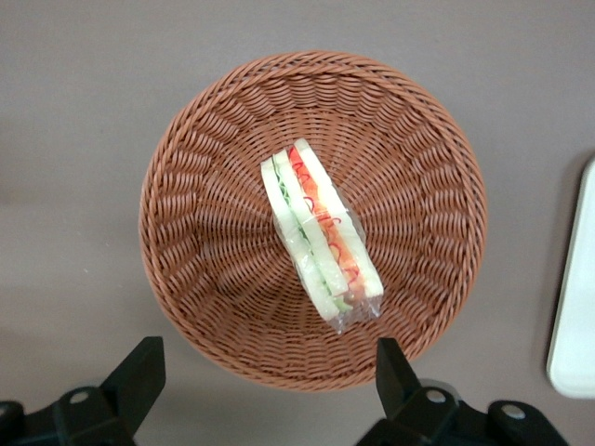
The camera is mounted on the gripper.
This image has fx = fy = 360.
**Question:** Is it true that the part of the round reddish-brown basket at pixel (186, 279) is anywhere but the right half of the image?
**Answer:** yes

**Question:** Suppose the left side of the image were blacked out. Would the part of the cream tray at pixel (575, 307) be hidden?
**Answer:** no

